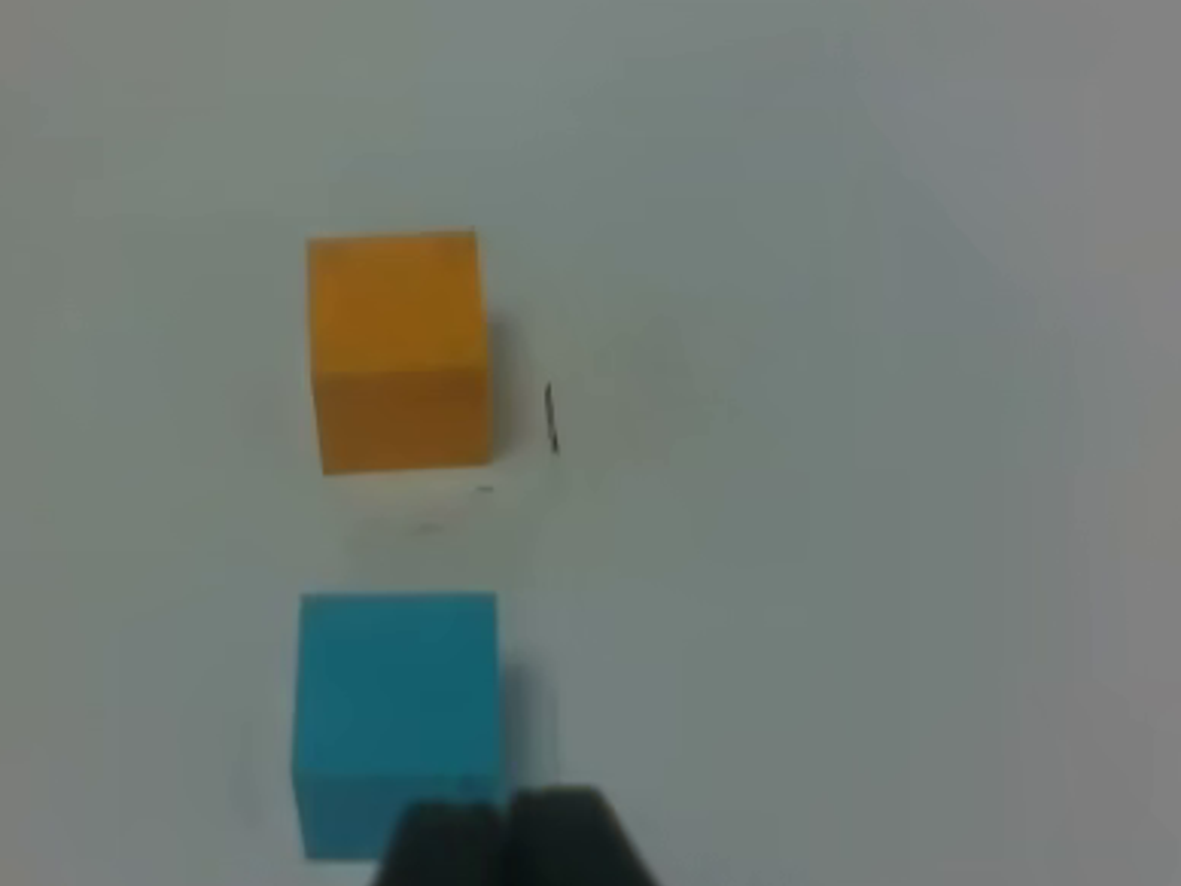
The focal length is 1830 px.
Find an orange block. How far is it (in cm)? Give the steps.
Location: (403, 403)
Endpoints: (392, 234), (406, 465)
Size in the image = √((406 - 392)² + (465 - 234)²) = 231 px
Actual size ≈ 5.4 cm
Distance from the camera = focal length × actual size / size in the image = 1830 × 5.4 / 231 = 42.8 cm
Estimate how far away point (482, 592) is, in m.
0.410
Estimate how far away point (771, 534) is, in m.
0.416
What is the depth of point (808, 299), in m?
0.458
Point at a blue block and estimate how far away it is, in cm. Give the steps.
Location: (397, 726)
Endpoints: (296, 727), (500, 727)
Size in the image = 500 - 296 = 204 px
Actual size ≈ 4.0 cm
Distance from the camera = focal length × actual size / size in the image = 1830 × 4.0 / 204 = 35.9 cm
